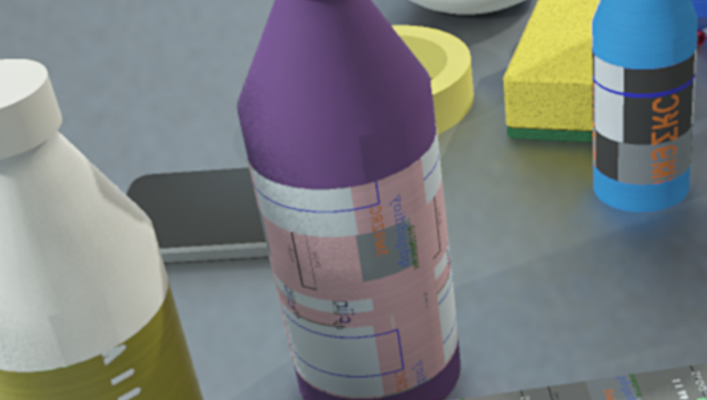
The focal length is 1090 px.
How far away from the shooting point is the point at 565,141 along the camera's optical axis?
0.549m

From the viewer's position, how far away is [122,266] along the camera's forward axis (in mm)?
290

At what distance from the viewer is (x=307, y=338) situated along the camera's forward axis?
1.259 ft

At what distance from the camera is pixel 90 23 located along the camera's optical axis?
0.765 metres

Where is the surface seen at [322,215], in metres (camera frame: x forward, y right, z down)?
(0.347, -0.010, 0.005)

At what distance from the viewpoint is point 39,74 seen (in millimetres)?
279

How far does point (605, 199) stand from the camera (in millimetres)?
497

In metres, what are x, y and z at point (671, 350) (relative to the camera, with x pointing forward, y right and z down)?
(0.409, 0.122, 0.058)

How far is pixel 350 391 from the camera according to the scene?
0.388 metres

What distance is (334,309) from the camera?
1.207 feet

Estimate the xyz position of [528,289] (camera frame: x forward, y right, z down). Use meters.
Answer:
(0.453, 0.074, 0.038)

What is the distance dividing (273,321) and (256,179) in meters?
0.115

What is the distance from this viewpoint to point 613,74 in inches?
18.05
